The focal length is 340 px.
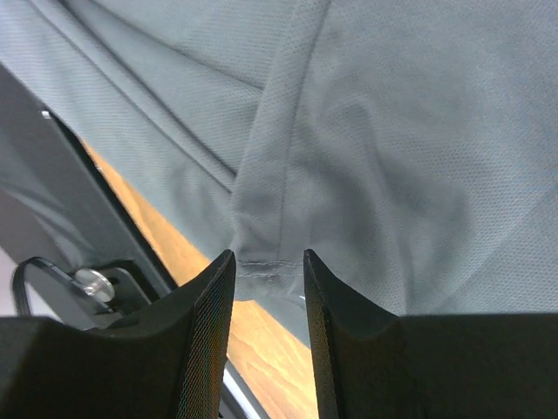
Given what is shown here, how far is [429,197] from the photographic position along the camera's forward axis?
0.473 feet

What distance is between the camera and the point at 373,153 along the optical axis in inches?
5.41

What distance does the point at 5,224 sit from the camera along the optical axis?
0.23 meters

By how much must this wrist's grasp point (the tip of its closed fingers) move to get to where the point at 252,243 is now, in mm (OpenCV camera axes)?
(-7, -4, 10)

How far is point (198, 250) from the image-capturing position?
19.1 centimetres

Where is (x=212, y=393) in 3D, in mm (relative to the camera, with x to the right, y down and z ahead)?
(-20, 53, 98)

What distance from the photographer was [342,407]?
0.07 metres

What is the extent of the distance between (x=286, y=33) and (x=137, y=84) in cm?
6.8

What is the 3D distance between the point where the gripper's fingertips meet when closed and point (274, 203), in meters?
0.02

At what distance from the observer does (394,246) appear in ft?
0.50

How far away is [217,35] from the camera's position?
0.439 feet

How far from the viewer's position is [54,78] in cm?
14.5

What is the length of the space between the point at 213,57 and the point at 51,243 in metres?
0.18

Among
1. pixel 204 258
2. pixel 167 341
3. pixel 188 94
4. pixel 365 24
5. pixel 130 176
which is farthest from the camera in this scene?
pixel 204 258

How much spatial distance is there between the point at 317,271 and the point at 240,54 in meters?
0.09

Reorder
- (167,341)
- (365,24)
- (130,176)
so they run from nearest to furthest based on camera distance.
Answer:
1. (167,341)
2. (365,24)
3. (130,176)

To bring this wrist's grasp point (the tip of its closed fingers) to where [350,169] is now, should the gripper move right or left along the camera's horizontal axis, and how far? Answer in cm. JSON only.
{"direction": "right", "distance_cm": 3.4}

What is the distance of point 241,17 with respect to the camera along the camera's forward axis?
0.13 metres

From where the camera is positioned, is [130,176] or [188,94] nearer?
[188,94]

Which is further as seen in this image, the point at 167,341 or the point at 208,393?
the point at 208,393

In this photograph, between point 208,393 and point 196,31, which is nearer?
point 208,393

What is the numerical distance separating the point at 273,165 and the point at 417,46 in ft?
0.22

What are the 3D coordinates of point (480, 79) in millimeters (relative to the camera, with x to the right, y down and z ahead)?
(69, -46, 118)

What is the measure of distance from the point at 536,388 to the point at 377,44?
118mm

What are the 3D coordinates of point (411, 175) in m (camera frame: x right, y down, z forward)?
(0.054, -0.015, 0.141)

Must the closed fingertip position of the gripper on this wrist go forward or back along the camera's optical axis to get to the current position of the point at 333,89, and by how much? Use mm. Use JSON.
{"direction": "back", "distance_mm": 22}

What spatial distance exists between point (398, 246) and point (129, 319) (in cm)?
11.6
